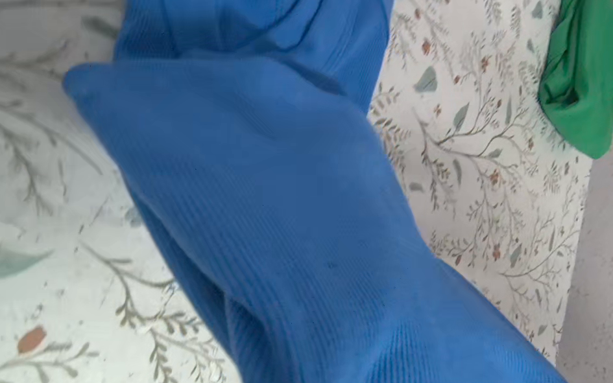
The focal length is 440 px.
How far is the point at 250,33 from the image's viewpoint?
22.1 centimetres

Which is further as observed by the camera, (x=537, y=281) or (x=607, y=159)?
(x=607, y=159)

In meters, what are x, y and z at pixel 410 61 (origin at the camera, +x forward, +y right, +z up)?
(0.321, 0.076, 0.090)

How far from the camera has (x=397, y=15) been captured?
30.8cm

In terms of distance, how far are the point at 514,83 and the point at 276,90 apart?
34.4 cm

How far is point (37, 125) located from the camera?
0.169 m

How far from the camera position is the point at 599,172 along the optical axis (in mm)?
709

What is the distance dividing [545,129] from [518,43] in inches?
4.56

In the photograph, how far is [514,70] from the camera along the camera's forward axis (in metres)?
0.437

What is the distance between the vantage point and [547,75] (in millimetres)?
481

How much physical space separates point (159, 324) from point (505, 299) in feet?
1.272

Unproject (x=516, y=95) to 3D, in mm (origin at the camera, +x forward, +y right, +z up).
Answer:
(445, 213, 92)

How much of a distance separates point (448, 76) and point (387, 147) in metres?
0.096

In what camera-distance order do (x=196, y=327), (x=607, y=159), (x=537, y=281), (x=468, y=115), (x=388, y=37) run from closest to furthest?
1. (x=196, y=327)
2. (x=388, y=37)
3. (x=468, y=115)
4. (x=537, y=281)
5. (x=607, y=159)

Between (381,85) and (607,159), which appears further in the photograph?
(607,159)

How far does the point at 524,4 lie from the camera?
1.446 ft

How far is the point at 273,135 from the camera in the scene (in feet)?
0.526

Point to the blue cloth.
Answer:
[288, 218]
